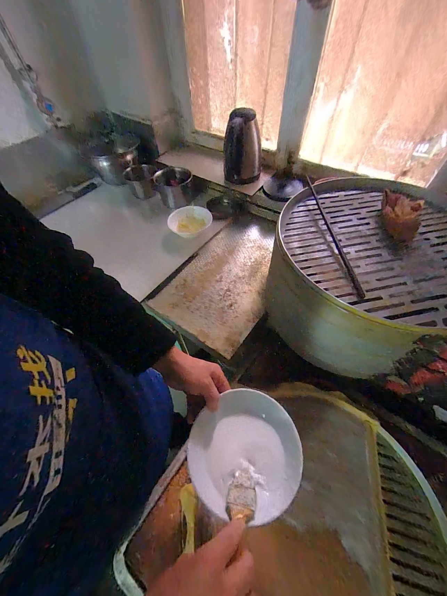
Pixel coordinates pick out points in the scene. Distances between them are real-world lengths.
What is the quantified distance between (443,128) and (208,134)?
839 mm

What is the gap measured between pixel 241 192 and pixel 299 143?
1.013ft

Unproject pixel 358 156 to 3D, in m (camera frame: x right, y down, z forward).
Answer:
(0.484, -0.508, 0.832)

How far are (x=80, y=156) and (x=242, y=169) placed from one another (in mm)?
766

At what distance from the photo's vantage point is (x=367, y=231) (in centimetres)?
55.8

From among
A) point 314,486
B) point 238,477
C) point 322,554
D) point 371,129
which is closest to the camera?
point 238,477

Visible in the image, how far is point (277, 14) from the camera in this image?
2.296ft

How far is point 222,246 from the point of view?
0.869 metres

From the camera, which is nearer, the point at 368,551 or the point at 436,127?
the point at 368,551

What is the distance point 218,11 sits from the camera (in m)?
0.785

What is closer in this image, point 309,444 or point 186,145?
point 309,444

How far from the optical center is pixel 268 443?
1.305 ft

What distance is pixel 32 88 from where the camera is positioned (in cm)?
96.9

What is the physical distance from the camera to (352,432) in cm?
53.7

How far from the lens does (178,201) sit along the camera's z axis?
1.068 metres

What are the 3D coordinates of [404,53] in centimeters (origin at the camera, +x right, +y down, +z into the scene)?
(51.2, -69.3, 65.6)

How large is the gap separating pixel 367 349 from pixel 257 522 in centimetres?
35.9

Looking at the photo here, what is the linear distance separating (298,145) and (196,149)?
18.82 inches

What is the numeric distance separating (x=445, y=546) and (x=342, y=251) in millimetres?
587

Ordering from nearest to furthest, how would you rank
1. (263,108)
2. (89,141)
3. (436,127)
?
(436,127), (263,108), (89,141)

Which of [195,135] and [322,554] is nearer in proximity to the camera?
[322,554]

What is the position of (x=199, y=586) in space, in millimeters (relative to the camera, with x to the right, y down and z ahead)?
(-24, 283, 227)

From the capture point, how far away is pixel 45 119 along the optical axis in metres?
0.998
